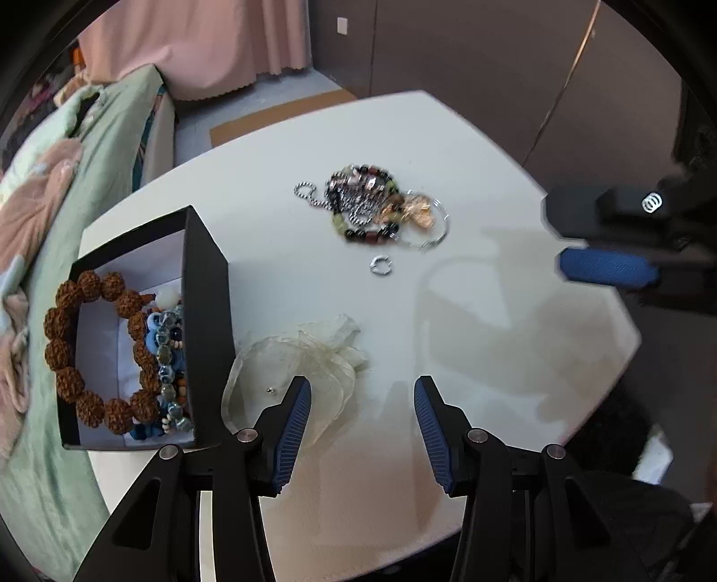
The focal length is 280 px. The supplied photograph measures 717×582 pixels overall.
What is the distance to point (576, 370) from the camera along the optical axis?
14.3cm

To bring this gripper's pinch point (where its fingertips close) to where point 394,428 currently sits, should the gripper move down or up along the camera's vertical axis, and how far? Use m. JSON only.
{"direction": "down", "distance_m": 0.027}

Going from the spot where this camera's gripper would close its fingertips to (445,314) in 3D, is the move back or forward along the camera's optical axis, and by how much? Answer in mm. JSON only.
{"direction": "forward", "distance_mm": 28}

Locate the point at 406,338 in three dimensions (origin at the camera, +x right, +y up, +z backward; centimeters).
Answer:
(2.6, -1.5, -15.3)

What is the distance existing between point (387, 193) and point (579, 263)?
13.2 centimetres

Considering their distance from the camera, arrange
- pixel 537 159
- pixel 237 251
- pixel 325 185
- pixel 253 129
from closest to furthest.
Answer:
pixel 237 251 → pixel 325 185 → pixel 537 159 → pixel 253 129

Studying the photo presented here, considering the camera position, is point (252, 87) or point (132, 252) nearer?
point (132, 252)

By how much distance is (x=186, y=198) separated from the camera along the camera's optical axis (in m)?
0.191

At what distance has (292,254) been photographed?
0.564 feet

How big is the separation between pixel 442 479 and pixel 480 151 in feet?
0.878

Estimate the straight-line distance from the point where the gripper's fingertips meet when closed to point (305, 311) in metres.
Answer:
0.054

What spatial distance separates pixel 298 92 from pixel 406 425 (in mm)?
1494

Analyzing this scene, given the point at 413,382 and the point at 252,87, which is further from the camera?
the point at 252,87

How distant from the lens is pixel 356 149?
0.210 metres

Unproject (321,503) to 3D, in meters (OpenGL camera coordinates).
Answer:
(-0.020, -0.101, -0.118)

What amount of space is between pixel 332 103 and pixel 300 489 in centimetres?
133.2

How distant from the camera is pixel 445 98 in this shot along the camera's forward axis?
23.18 inches

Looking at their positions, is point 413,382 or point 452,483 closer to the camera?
point 452,483

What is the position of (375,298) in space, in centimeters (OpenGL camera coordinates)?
(0.9, 0.8, -16.2)

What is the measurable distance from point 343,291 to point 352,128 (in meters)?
0.174

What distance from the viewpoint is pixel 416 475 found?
0.409 feet

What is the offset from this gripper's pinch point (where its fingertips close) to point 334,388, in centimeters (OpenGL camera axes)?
(-1.3, -0.4, -0.5)

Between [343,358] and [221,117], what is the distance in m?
1.425

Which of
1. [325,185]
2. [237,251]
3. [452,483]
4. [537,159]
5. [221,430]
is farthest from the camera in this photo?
[537,159]

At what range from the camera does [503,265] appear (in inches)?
6.74

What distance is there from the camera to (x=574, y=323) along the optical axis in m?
0.155

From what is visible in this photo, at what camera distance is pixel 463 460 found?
68mm
